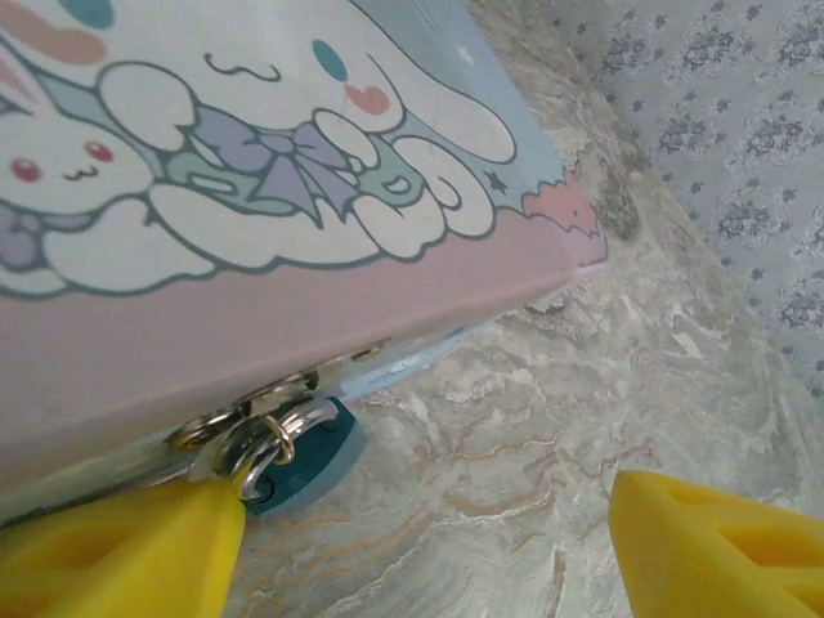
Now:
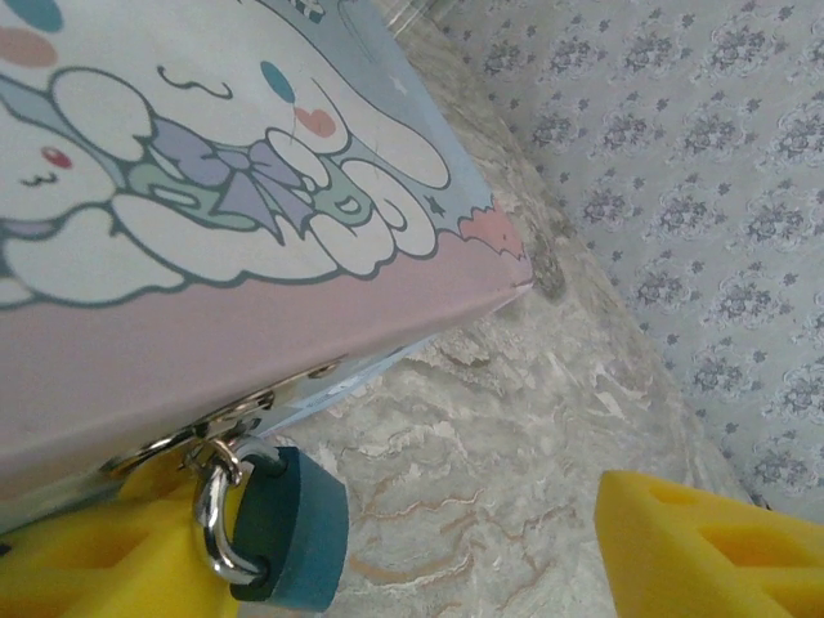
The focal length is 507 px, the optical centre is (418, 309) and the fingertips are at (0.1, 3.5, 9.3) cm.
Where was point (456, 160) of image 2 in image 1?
[525, 131]
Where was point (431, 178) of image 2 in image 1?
[494, 152]
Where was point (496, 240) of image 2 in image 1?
[564, 216]
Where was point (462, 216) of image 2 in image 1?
[527, 192]
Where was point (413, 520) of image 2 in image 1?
[498, 460]
